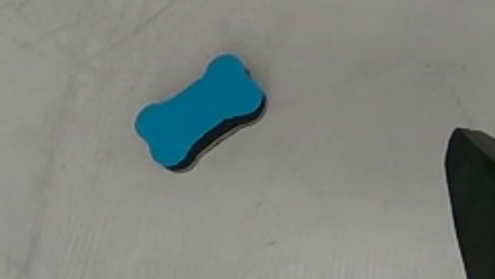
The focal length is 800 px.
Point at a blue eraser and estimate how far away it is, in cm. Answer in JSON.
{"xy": [182, 127], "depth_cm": 45.0}
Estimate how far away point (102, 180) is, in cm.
47.0
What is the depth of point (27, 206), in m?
0.475
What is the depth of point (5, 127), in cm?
49.9
